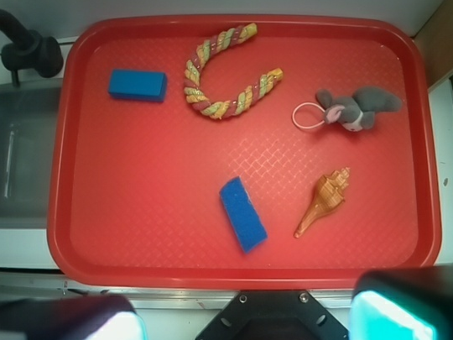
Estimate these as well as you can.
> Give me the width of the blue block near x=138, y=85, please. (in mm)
The blue block near x=138, y=85: about 32 millimeters.
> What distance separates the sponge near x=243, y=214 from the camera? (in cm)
I'd say 27.2 centimeters.
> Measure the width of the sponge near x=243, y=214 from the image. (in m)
Close to 0.027 meters.
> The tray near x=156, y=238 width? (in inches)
Best guess: 15.9 inches.
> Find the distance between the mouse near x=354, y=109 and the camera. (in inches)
Estimated at 10.3 inches.
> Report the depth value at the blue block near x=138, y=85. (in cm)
Depth: 29.2 centimeters.
